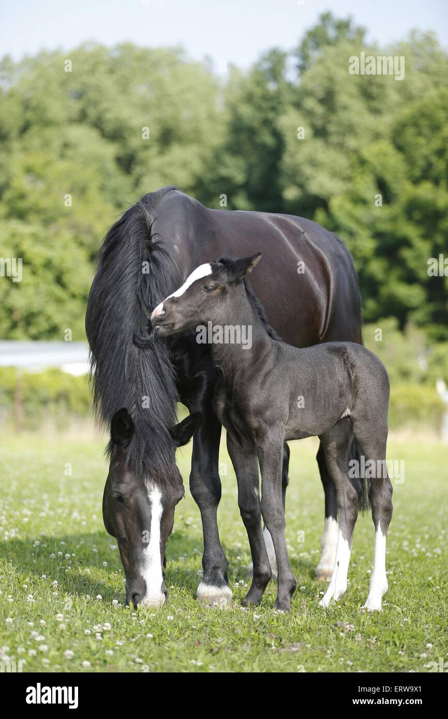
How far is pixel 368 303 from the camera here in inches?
1618

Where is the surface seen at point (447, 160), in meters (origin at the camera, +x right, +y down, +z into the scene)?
(11.32, -10.06, 39.34)

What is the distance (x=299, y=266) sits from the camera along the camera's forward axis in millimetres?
7449

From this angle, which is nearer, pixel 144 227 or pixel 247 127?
pixel 144 227

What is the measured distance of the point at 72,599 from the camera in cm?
558

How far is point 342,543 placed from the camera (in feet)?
19.9

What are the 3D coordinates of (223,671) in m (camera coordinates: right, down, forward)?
(0.00, 1.70, 4.25)

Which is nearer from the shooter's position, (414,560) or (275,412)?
(275,412)

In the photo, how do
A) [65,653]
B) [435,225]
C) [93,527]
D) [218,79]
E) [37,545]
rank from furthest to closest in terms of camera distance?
[218,79], [435,225], [93,527], [37,545], [65,653]

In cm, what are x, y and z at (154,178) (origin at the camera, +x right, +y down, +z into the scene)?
(-420, -1104, 4734)

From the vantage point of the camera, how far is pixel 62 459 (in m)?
17.5

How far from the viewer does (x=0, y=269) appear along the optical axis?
3634cm

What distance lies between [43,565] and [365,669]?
319 cm

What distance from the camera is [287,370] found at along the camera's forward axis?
5.80 meters

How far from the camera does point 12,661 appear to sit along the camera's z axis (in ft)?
13.6

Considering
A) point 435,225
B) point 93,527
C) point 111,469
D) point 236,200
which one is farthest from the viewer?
point 236,200

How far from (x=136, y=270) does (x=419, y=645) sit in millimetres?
3145

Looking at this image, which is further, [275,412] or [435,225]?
[435,225]

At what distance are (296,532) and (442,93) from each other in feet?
118

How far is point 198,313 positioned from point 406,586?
3.20m

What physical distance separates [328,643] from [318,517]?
6750mm

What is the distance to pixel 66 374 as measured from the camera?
2562 centimetres

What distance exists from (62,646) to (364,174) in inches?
1586
